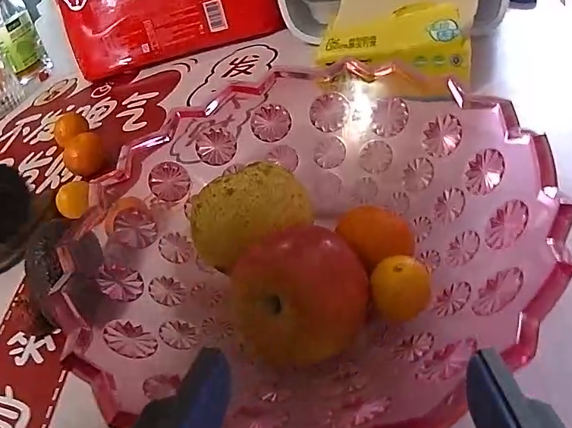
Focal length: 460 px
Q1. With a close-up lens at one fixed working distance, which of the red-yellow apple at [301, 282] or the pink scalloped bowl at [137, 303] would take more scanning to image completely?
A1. the pink scalloped bowl

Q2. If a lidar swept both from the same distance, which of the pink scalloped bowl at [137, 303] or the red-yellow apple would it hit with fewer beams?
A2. the red-yellow apple

